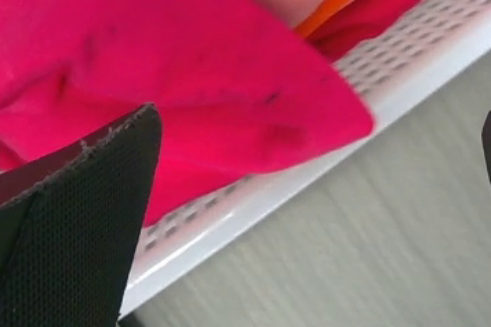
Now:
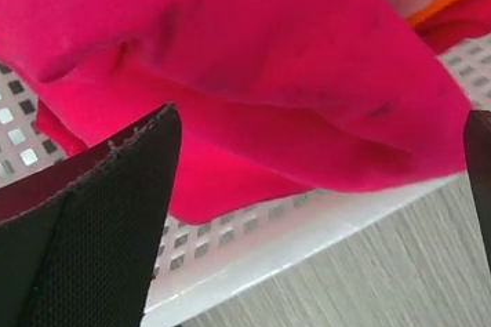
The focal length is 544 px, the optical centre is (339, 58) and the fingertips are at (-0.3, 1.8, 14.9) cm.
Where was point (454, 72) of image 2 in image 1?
[355, 69]
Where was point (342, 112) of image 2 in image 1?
[243, 104]
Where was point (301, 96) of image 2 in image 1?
[205, 95]
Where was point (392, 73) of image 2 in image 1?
[283, 69]
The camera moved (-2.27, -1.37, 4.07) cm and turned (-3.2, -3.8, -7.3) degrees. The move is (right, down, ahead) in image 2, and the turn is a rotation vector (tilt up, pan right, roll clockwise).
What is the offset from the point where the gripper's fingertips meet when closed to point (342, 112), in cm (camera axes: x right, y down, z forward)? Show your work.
Same point in image 1: (243, 104)
Lens distortion: small
Corrected for the turn = (243, 104) rotated by (3.2, 3.8, 7.3) degrees = (277, 63)
Shift in x = 277 - 342 = -65 px
Pixels from centre = 277 - 339 = -62 px
Depth = (focal length * move right - pixels from centre * move ahead) / shift = (544 * (-2.27) - (-62) * 4.07) / (-65) = (-1234.88 - (-252.34)) / (-65) = -982.54 / (-65) = 15.1 cm
Right of the camera = (x - centre x) * depth / focal length = (342 - 339) * 15.1 / 544 = 0.1 cm
Down from the camera = (y - centre y) * depth / focal length = (112 - 58) * 15.1 / 544 = 1.5 cm
Offset = (right, down, depth) - fingertips = (0.1, 1.5, 15.1) - (-0.3, 1.8, 14.9) = (0.4, -0.3, 0.2) cm
Between the fingers? yes
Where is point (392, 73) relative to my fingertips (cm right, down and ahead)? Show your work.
Same point in image 1: (283, 69)
Lens distortion: small
Corrected for the turn = (283, 69) rotated by (3.2, 3.8, 7.3) degrees = (320, 34)
Shift in x = 320 - 392 = -72 px
Pixels from centre = 320 - 339 = -19 px
Depth = (focal length * move right - pixels from centre * move ahead) / shift = (544 * (-2.27) - (-19) * 4.07) / (-72) = (-1234.88 - (-77.33)) / (-72) = -1157.55 / (-72) = 16.1 cm
Right of the camera = (x - centre x) * depth / focal length = (392 - 339) * 16.1 / 544 = 1.6 cm
Down from the camera = (y - centre y) * depth / focal length = (73 - 58) * 16.1 / 544 = 0.4 cm
Offset = (right, down, depth) - fingertips = (1.6, 0.4, 16.1) - (-0.3, 1.8, 14.9) = (1.9, -1.4, 1.2) cm
Between the fingers? no
